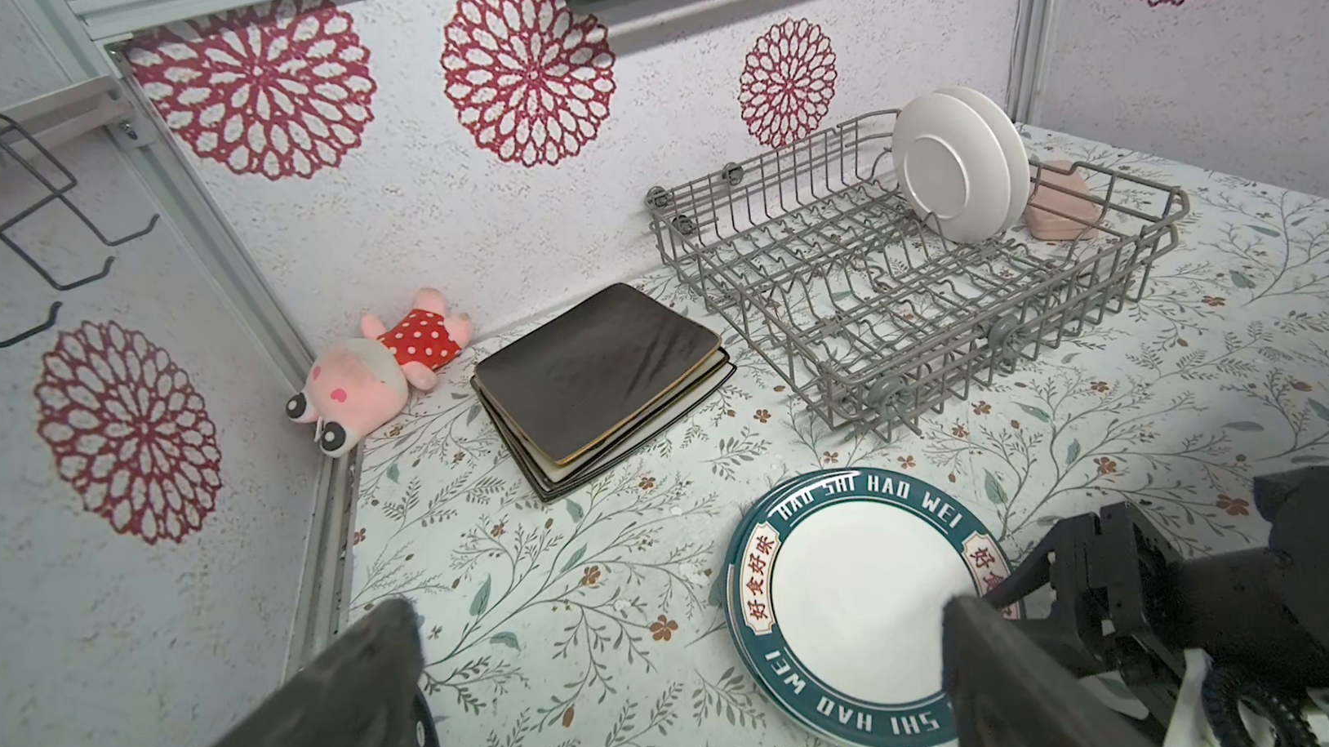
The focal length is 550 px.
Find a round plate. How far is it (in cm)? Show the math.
Pixel: (953, 175)
Edges: (925, 95), (977, 241)
Apparent size = sqrt((977 - 925)^2 + (241 - 95)^2) = 155 px
Physical size ≈ 17.4 cm
Depth = focal length * physical size / apparent size = 550 * 17.4 / 155 = 61.7 cm
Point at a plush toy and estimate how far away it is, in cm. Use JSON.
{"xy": [348, 399], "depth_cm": 59.4}
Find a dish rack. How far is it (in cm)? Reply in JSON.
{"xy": [882, 314], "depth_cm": 62.1}
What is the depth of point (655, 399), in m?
0.506
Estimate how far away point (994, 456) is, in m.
0.457
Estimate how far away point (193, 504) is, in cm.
45.0
